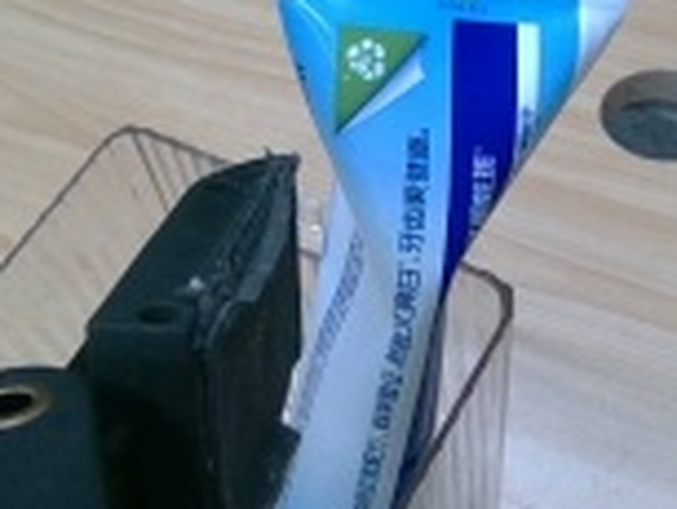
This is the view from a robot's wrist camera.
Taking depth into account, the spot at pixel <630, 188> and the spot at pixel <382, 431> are 21 centimeters apart.
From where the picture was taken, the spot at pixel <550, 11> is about 15 centimeters away.
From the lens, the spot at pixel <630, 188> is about 35 centimeters away.
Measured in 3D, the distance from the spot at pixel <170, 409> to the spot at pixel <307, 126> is 33 centimeters.
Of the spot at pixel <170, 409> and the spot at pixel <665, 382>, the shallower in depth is the spot at pixel <170, 409>.
